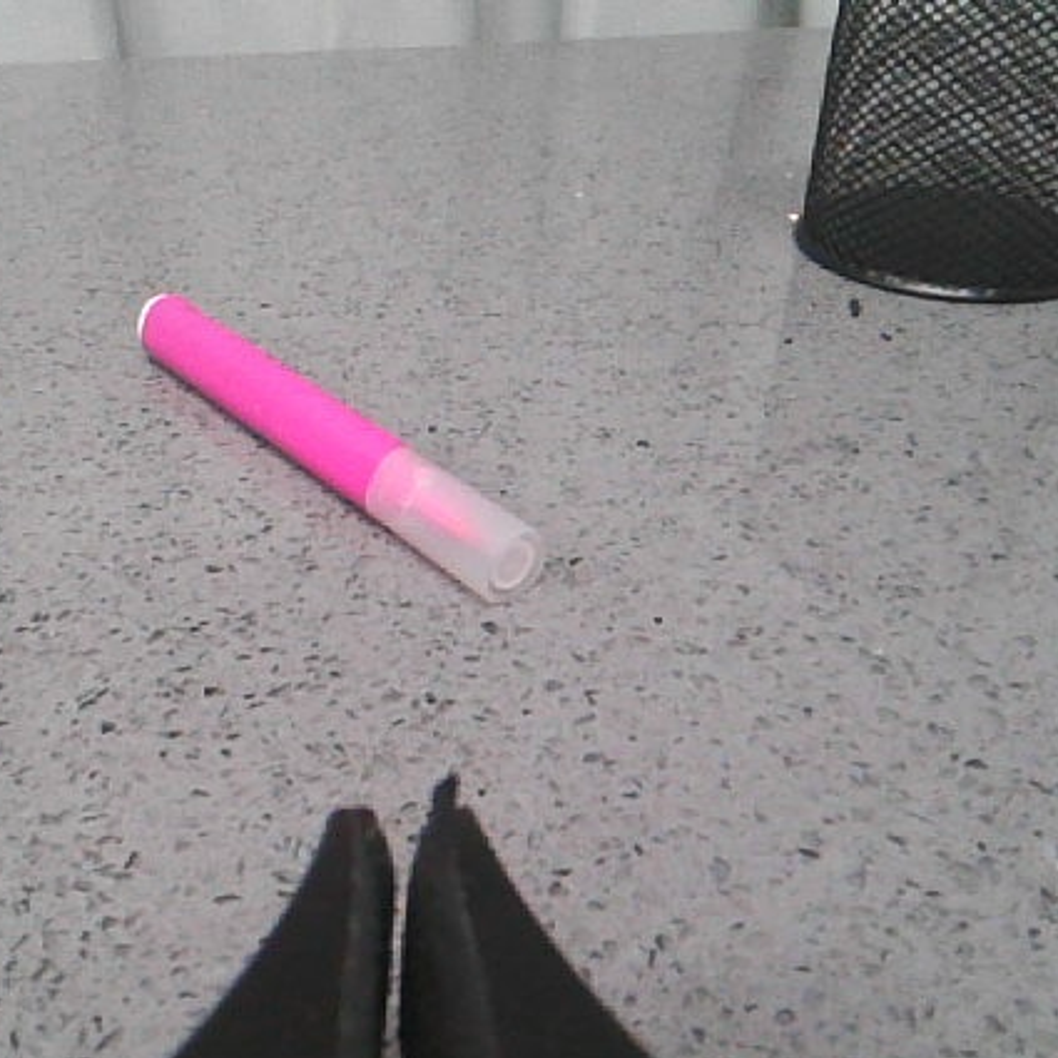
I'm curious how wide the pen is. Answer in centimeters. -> That'd be about 1.6 cm.
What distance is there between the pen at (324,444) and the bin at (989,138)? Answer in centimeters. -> roughly 18.8 cm
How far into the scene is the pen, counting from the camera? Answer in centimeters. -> Around 24.6 cm.
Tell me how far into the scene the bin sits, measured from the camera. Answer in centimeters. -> Estimated at 30.4 cm.
